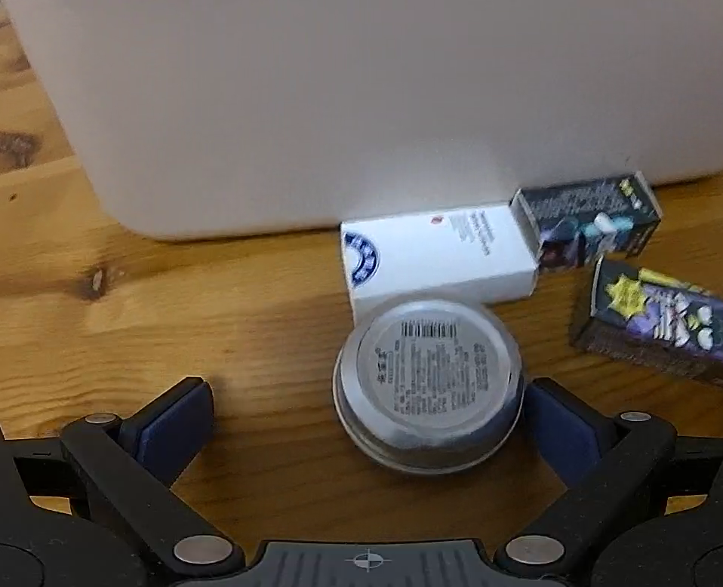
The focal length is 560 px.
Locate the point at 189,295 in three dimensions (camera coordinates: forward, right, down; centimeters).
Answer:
(18.7, -5.9, 0.1)

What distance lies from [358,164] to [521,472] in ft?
0.33

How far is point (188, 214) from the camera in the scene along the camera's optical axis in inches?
6.91

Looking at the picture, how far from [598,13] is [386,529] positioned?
148 mm

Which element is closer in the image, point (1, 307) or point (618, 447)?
point (618, 447)

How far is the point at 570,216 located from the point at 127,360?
153 mm

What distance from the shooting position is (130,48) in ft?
0.38

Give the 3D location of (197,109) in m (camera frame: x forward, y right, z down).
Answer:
(0.137, -0.043, -0.047)

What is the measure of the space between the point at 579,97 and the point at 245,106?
0.315 ft

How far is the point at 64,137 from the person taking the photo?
0.24 m

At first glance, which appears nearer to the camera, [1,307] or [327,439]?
[327,439]

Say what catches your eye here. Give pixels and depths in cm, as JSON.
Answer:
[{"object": "white box", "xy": [440, 259], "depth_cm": 17.7}]

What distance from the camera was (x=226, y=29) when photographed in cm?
11.6

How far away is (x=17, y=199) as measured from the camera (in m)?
0.21

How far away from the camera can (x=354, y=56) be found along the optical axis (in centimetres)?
12.8

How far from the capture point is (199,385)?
0.453 feet

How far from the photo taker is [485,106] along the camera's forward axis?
0.489ft

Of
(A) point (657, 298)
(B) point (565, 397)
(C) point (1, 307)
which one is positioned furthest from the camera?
(C) point (1, 307)
